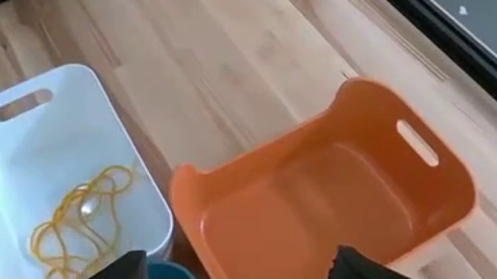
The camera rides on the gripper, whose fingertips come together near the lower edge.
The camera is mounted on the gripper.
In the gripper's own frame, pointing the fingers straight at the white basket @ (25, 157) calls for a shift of 18.8 centimetres to the left and 6.4 centimetres down.
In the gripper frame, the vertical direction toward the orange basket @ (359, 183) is down.
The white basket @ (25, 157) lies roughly 37.7 centimetres from the fingertips.
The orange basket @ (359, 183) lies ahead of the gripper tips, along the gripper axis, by 28.9 centimetres.
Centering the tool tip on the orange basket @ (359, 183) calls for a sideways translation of 13.2 centimetres to the right.
